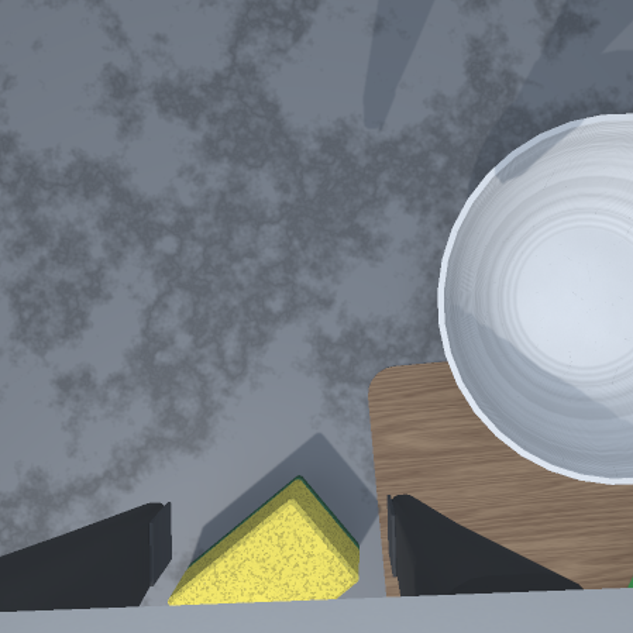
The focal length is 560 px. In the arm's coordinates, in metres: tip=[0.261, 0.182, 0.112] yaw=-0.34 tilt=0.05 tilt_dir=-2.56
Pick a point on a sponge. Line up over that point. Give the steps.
Sponge: pixel (275, 556)
Going straight down, the gripper lands at: (323, 397)
Error right in the picture: about -0.023 m
Error up in the picture: about -0.073 m
Picture right, in the arm's axes = (cos(yaw), sin(yaw)) = (cos(-0.34), sin(-0.34)) = (0.943, -0.333)
Picture up, in the arm's axes = (-sin(yaw), cos(yaw)) = (0.333, 0.943)
Move = error right * picture right + error up * picture up = -0.023 * (0.943, -0.333) + (-0.073) * (0.333, 0.943) = (-0.046, -0.061) m
Goal = tip + move = (0.261, 0.182) + (-0.046, -0.061) = (0.215, 0.121) m
Distance to move = sqrt((-0.046)^2 + (-0.061)^2) = 0.076 m
Lined up before the move (within 0.02 m)? 0.076 >= 0.02, so no
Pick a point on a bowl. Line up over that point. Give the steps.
Bowl: pixel (623, 299)
Going straight down, the gripper lands at: (323, 397)
Error right in the picture: about 0.172 m
Error up in the picture: about 0.054 m
Picture right, in the arm's axes = (cos(yaw), sin(yaw)) = (cos(-0.34), sin(-0.34)) = (0.943, -0.333)
Picture up, in the arm's axes = (-sin(yaw), cos(yaw)) = (0.333, 0.943)
Move = error right * picture right + error up * picture up = 0.172 * (0.943, -0.333) + 0.054 * (0.333, 0.943) = (0.180, -0.006) m
Goal = tip + move = (0.261, 0.182) + (0.180, -0.006) = (0.441, 0.176) m
Distance to move = sqrt(0.180^2 + (-0.006)^2) = 0.180 m
Lined up before the move (within 0.02 m)? 0.180 >= 0.02, so no
